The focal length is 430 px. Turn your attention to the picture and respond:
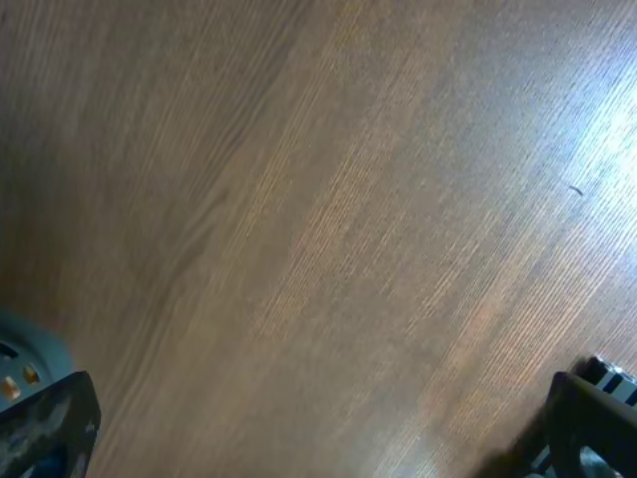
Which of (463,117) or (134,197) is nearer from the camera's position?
(463,117)

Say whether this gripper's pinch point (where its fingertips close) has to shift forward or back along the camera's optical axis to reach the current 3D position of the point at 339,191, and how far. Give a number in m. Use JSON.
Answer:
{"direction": "forward", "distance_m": 0.237}

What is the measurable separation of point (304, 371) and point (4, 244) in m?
0.291

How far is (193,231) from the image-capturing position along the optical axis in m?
0.358

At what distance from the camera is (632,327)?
0.324 metres

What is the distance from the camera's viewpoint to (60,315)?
0.398m

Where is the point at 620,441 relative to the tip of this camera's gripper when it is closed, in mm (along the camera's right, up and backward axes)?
(47, 2, 26)

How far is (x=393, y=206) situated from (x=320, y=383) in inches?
6.58

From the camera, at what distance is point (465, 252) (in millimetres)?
330

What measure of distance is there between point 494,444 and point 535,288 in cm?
14.4

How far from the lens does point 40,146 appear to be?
0.360 m

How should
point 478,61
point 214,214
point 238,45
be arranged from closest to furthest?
point 478,61, point 238,45, point 214,214

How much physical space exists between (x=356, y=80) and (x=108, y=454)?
424 millimetres

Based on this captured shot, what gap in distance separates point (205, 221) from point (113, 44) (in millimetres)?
151

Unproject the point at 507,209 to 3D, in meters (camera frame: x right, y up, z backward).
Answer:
(0.141, 0.022, -0.317)

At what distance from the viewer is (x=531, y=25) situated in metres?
0.285

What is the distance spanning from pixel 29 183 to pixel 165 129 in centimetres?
13.5

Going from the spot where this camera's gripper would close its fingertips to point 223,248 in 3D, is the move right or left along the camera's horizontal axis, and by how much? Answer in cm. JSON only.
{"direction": "left", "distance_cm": 8.0}

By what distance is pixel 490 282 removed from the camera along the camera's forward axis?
332 mm

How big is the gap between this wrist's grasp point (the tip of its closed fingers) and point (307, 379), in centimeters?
29.6

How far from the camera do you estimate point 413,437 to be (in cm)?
37.6

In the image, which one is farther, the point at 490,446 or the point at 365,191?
the point at 490,446

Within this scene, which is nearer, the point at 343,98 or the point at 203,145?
the point at 343,98

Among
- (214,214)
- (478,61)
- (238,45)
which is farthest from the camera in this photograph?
(214,214)

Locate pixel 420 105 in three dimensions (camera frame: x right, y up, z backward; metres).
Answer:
(0.073, 0.096, -0.308)

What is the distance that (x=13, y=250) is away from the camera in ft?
1.273

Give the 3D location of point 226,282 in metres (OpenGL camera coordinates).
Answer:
(-0.077, -0.036, -0.365)
